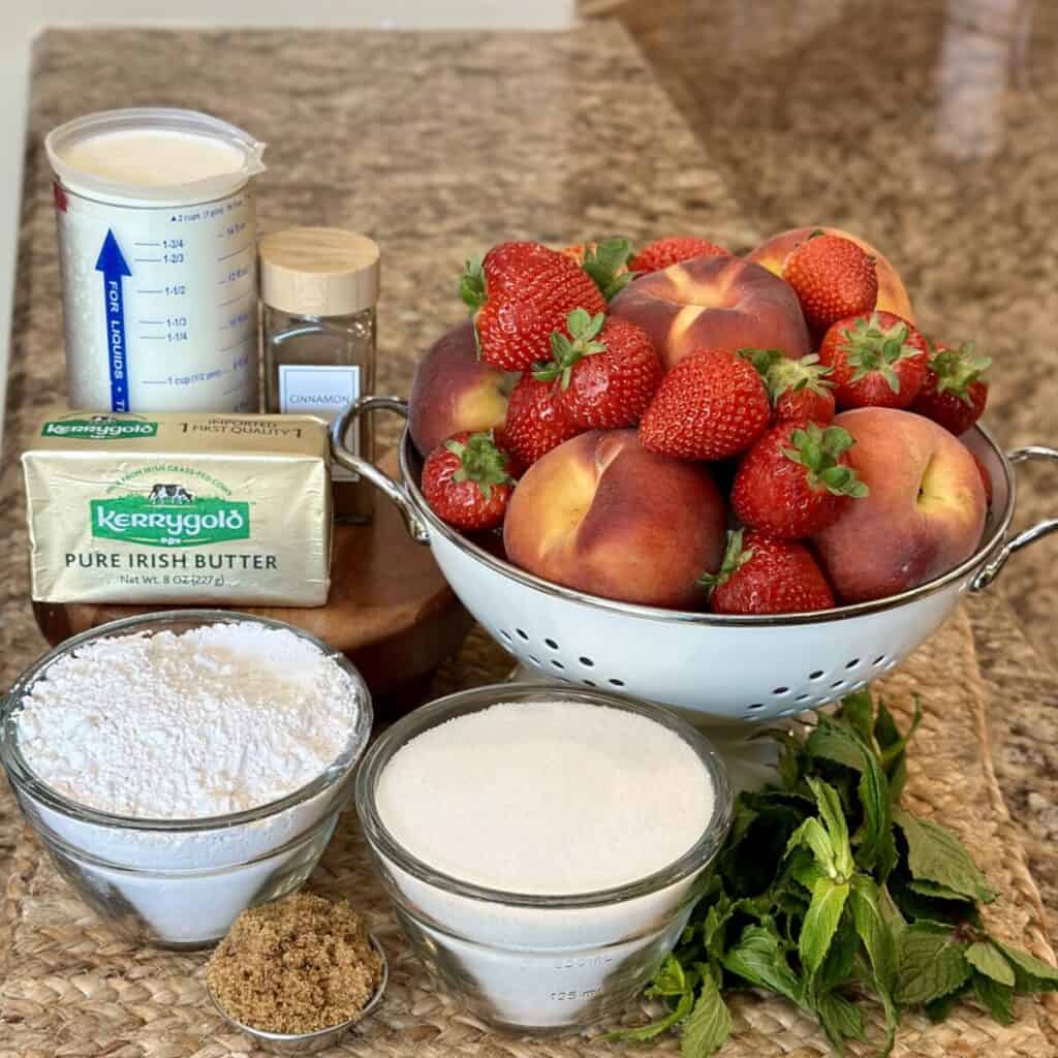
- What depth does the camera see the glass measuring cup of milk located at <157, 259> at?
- 34.9 inches
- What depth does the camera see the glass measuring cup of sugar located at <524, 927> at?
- 29.7 inches
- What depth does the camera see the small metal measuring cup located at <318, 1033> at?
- 30.4 inches
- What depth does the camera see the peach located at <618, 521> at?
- 31.6 inches
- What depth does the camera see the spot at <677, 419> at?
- 31.4 inches
